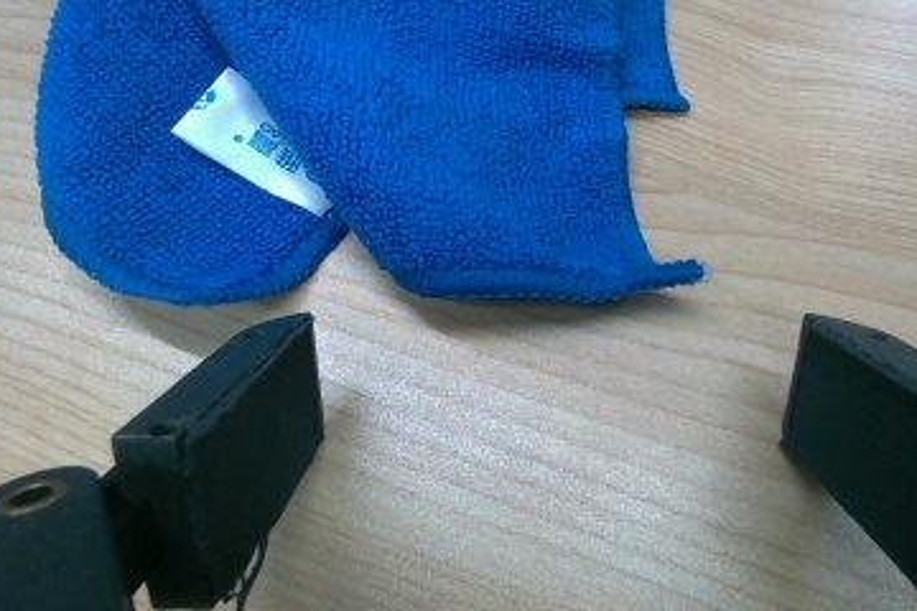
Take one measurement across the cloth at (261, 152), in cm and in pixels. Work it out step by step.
Actual span: about 12.3 cm
Endpoints: (36, 152), (625, 152)
Span in pixels = 625 - 36 = 589 px
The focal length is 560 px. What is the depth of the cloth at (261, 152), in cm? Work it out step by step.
Depth = focal length * actual span / span in pixels = 560 * 12.3 / 589 = 11.7 cm
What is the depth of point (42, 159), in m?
0.11
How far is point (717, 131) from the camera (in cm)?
13.5
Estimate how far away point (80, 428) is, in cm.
10.2
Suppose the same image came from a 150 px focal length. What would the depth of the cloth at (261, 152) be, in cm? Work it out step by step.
Depth = focal length * actual span / span in pixels = 150 * 12.3 / 589 = 3.1 cm
